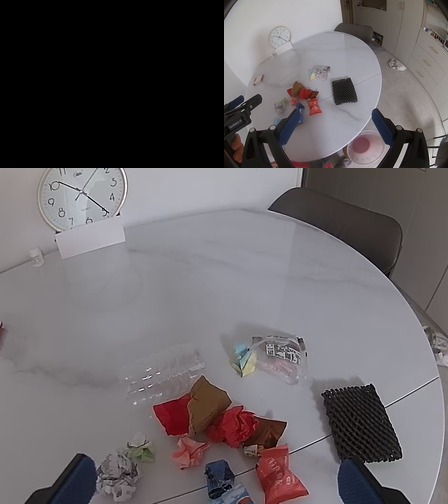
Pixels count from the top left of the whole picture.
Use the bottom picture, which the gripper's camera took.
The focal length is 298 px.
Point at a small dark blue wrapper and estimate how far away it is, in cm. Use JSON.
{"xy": [219, 476], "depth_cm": 33.7}
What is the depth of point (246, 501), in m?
0.309
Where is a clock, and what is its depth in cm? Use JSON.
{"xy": [82, 189], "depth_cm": 62.8}
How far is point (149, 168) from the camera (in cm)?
67.6
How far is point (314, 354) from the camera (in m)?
0.491
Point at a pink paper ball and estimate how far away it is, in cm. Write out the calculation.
Position in the image: (190, 451)
Edge pixels: (181, 469), (194, 440)
Span in pixels = √((194 − 181)² + (469 − 440)²) = 32 px
Physical span ≈ 4.1 cm
Depth = focal length × physical span / span in pixels = 298 × 4.1 / 32 = 38.2 cm
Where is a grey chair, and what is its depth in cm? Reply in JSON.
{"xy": [342, 225], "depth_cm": 80.1}
